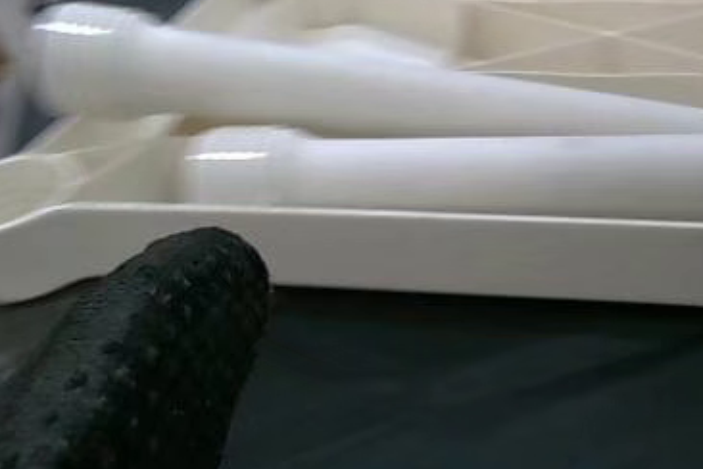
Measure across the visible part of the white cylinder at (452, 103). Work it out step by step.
Real size ≈ 25.8 cm
Edge pixels: (34, 53), (694, 132)
Size in the image = √((694 − 34)² + (132 − 53)²) = 665 px
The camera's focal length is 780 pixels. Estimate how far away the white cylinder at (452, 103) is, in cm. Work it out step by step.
Distance from the camera = focal length × real size / size in the image = 780 × 25.8 / 665 = 30.3 cm
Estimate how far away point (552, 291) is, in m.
0.27
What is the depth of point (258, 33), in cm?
44.5
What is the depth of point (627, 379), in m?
0.24
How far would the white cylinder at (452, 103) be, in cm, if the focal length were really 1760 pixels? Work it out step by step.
Distance from the camera = focal length × real size / size in the image = 1760 × 25.8 / 665 = 68.3 cm
